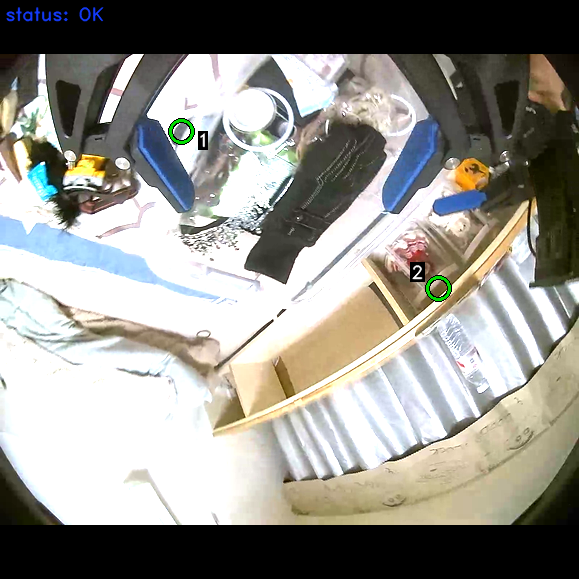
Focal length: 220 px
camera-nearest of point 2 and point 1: Point 1
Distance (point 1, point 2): 24.6 inches
